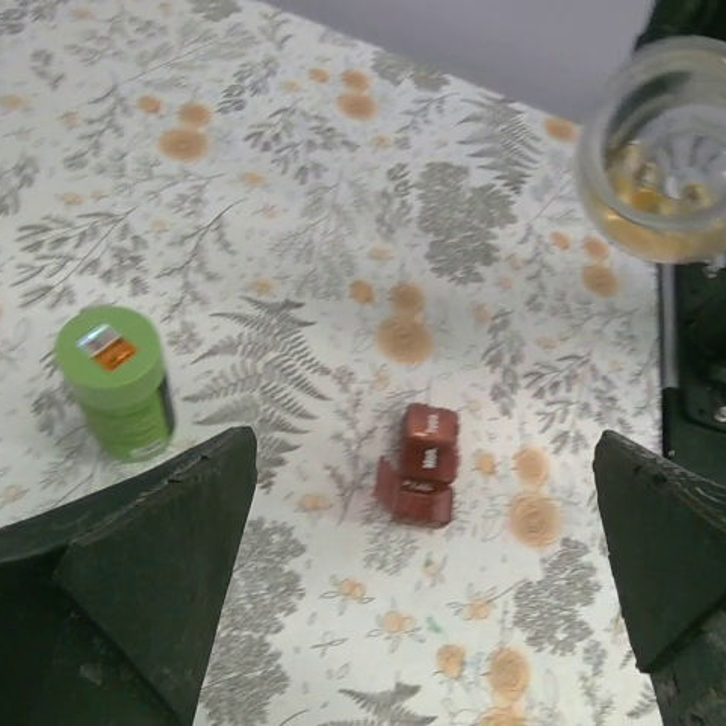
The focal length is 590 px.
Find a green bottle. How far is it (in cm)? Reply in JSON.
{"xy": [109, 356], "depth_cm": 29.9}
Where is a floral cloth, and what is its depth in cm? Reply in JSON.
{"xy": [351, 238], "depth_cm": 51.9}
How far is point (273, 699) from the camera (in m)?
0.337
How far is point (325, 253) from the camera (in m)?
0.503
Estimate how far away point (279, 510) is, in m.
0.389
